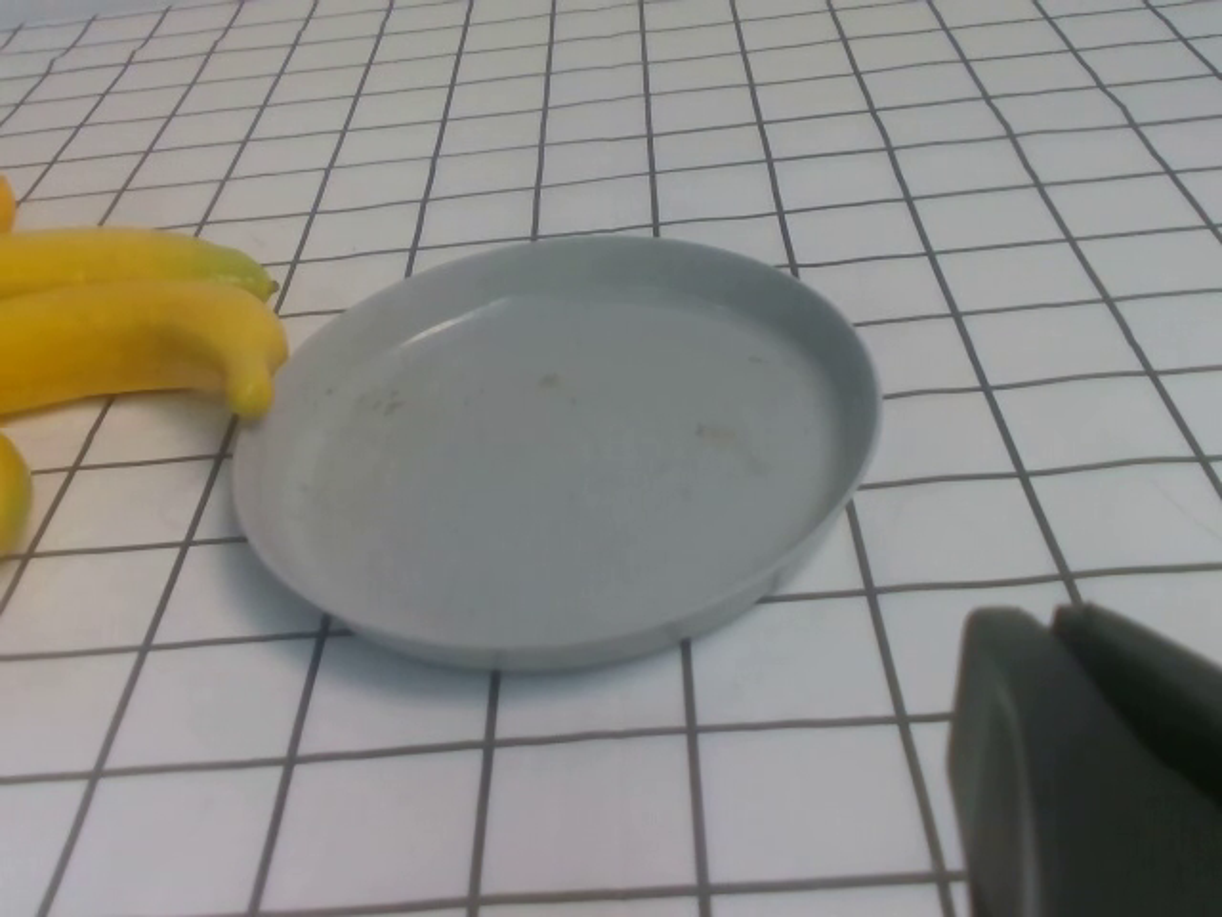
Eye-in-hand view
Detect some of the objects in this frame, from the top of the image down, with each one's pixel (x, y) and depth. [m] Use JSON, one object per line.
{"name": "yellow banana", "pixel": [48, 258], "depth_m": 0.420}
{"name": "yellow banana", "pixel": [63, 344], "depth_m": 0.388}
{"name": "gray plate", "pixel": [592, 449], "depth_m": 0.355}

